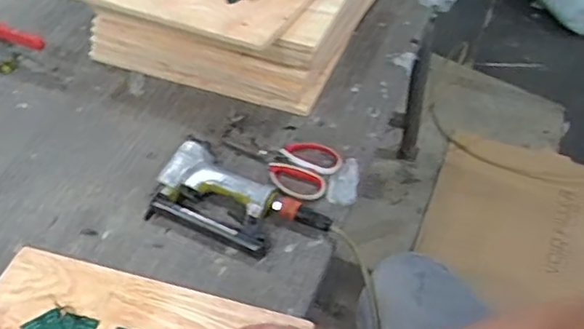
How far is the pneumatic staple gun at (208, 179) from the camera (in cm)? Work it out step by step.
Edges: (159, 173), (328, 230)
True size across the line of sight ≈ 25.1 cm
Apparent size = √((328 - 159)² + (230 - 173)²) = 178 px
Focal length ≈ 550 px
Depth = focal length × true size / apparent size = 550 × 25.1 / 178 = 77.6 cm
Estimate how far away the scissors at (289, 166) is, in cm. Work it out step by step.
Edges: (226, 146), (335, 150)
True size across the line of sight ≈ 16.6 cm
Apparent size = √((335 - 226)² + (150 - 146)²) = 109 px
Depth = focal length × true size / apparent size = 550 × 16.6 / 109 = 83.8 cm
